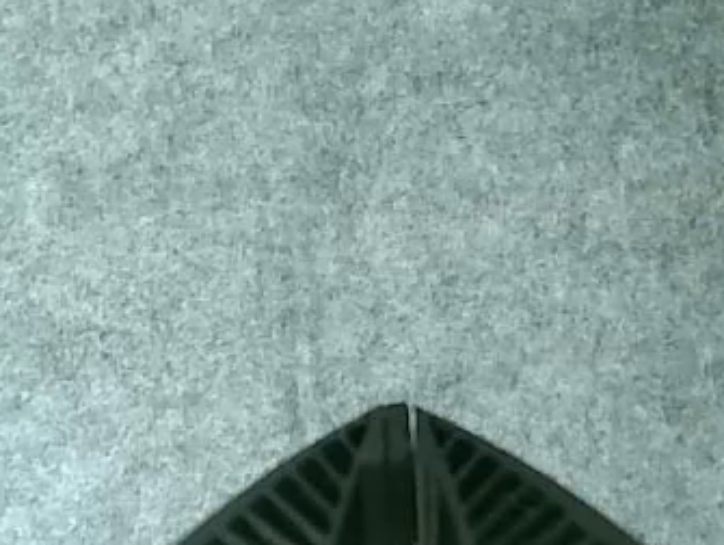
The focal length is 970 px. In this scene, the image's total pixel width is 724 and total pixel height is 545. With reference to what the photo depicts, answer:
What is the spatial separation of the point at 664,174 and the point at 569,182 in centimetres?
2.4

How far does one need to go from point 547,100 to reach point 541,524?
16.1 centimetres

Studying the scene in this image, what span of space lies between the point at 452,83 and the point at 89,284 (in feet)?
0.368

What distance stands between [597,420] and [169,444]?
117 millimetres

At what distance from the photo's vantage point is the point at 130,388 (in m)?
0.276

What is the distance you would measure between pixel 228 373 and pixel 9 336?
0.061m

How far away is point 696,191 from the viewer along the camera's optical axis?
241 mm

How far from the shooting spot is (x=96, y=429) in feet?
0.917

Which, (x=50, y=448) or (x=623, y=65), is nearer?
(x=623, y=65)

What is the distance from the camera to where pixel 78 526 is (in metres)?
0.284

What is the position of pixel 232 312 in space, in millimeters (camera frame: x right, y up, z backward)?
(-35, -11, -268)

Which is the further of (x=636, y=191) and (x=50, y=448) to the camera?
(x=50, y=448)

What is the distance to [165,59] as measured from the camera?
26.3 centimetres

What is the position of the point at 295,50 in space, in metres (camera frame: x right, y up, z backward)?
(-0.017, 0.057, -0.256)

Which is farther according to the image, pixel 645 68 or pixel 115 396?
pixel 115 396

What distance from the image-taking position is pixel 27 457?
28.4cm

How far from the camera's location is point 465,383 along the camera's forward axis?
0.848 feet

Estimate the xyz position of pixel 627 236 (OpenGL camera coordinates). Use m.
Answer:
(0.068, 0.009, -0.246)

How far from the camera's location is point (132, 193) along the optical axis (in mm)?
269

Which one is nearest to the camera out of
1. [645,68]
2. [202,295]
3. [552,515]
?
[552,515]

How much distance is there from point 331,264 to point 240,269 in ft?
0.081

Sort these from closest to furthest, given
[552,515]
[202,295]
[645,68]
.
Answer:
[552,515]
[645,68]
[202,295]

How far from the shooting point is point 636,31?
24.0cm
